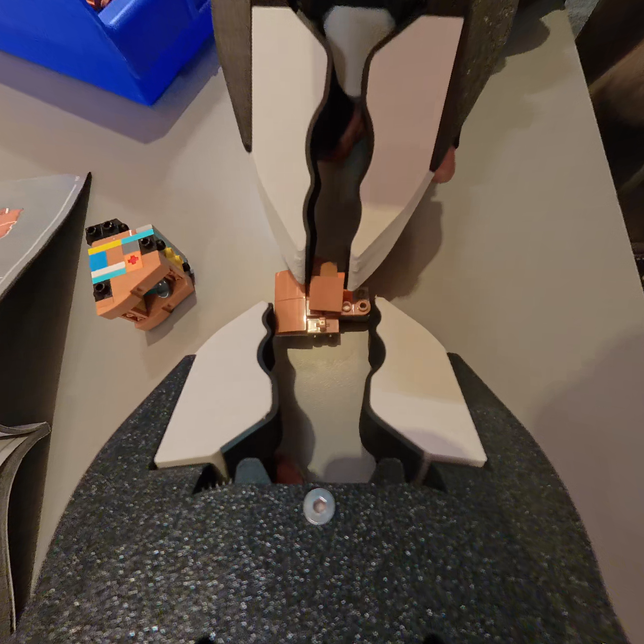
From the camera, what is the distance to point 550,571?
45 mm

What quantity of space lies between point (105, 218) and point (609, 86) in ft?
1.109

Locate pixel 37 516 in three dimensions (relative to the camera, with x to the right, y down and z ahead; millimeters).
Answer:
(-137, 94, 130)

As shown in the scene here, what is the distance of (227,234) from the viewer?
16.9 cm

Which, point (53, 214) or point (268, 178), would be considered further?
point (53, 214)

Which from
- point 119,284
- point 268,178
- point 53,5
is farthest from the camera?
point 53,5

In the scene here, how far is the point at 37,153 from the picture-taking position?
7.57 inches

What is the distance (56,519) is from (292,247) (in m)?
0.172

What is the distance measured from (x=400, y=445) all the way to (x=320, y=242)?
12.8 cm

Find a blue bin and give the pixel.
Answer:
(87, 45)

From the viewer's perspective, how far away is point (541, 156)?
17.4cm

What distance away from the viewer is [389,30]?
0.317 feet

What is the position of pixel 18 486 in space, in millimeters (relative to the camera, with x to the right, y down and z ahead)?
(-151, 82, 134)

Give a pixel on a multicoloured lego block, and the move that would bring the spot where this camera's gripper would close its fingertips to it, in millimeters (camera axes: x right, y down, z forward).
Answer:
(136, 275), offset (-86, -12, -18)

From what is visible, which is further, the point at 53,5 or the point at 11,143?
the point at 11,143

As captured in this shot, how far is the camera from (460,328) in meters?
0.147

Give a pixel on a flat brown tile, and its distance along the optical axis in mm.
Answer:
(325, 296), 127 mm

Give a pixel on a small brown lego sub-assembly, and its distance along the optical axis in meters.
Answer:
(296, 306), 0.132 meters

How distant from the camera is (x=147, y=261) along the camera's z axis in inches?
5.04

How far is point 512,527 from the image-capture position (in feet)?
0.165

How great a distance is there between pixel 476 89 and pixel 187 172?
0.566 feet
